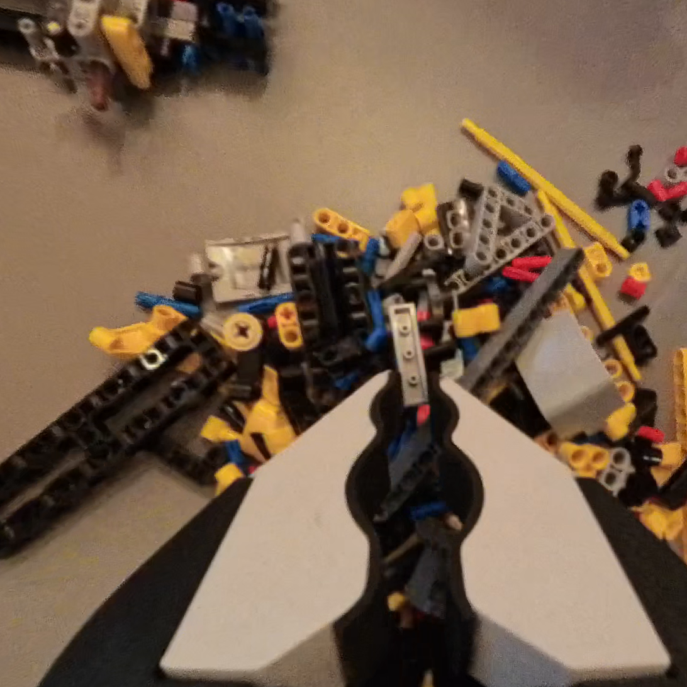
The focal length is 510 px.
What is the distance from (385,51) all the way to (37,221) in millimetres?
151

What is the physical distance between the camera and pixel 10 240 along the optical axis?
0.216m

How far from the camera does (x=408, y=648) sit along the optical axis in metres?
0.152

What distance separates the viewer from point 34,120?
0.228m

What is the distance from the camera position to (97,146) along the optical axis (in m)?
0.225

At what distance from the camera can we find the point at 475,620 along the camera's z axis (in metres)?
0.061

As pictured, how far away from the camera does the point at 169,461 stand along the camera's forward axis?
0.185 meters

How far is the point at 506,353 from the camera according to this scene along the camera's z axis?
16.3 centimetres

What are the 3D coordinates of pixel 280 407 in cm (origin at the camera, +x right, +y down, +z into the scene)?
(-1.9, 2.4, 17.7)

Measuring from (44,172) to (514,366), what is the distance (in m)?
0.187

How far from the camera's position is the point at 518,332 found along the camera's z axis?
167 millimetres

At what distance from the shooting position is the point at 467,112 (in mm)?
225

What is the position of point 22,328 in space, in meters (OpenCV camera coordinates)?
(-0.111, -0.001, 0.206)

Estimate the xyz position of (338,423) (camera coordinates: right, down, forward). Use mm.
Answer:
(0, 19, 111)

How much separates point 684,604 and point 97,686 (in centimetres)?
7.8
